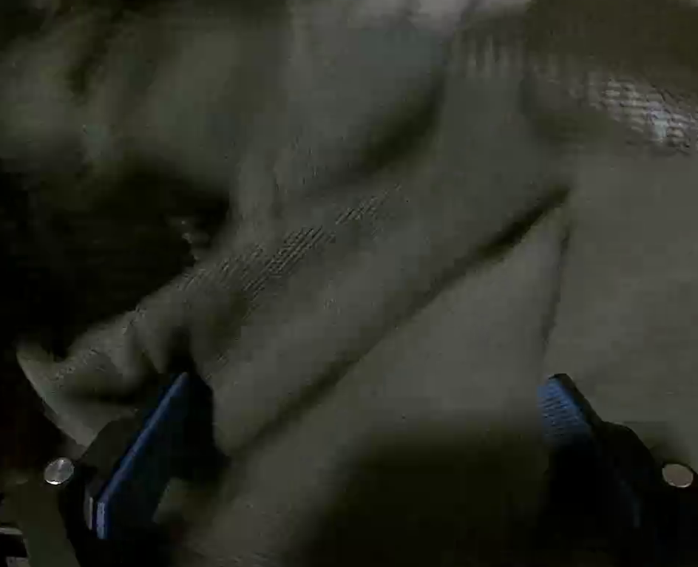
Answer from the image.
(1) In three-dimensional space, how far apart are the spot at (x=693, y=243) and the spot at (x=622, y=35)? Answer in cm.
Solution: That's roughly 41.6 cm.
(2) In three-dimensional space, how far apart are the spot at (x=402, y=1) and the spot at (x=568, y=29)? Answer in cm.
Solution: That's roughly 19.6 cm.
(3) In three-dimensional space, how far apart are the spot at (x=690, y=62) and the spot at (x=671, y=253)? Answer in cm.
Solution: That's roughly 43.8 cm.
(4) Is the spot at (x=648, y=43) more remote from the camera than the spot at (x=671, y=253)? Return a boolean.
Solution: True
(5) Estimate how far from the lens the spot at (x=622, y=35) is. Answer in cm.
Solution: It's 42.9 cm away.
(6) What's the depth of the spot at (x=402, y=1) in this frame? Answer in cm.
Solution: Looks like 39.0 cm.
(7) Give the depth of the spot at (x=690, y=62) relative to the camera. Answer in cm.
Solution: I'd say 39.9 cm.
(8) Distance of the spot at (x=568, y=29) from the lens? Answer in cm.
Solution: Maybe 41.3 cm.
